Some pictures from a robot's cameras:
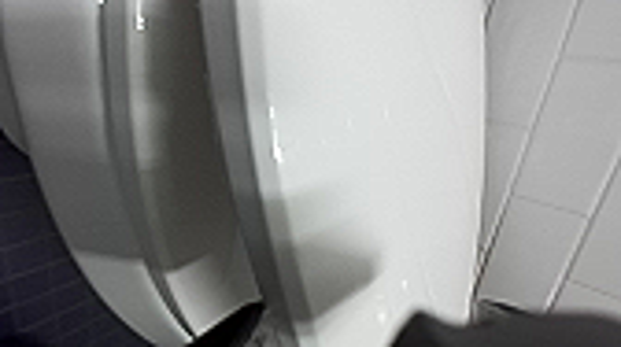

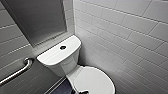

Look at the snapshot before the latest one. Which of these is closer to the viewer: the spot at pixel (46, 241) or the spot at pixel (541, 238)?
The spot at pixel (541, 238)

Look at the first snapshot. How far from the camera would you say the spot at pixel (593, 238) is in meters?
0.379 meters

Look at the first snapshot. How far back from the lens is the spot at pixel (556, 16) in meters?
0.367 meters

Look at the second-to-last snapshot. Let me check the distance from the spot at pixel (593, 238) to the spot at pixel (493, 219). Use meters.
0.102 meters

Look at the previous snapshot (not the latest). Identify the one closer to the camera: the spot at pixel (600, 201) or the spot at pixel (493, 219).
The spot at pixel (600, 201)

